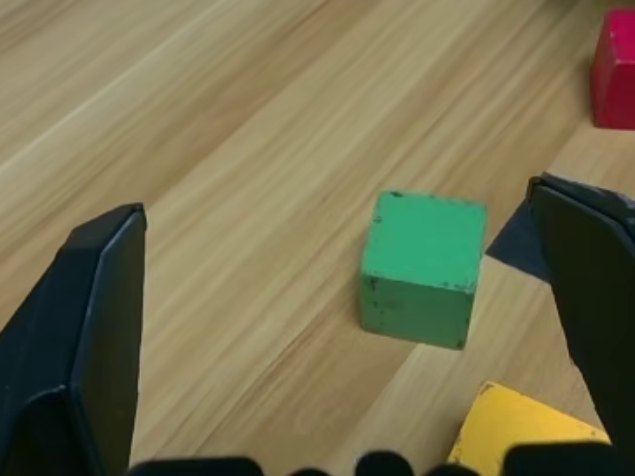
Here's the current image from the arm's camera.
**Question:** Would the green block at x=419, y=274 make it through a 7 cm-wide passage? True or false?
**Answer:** true

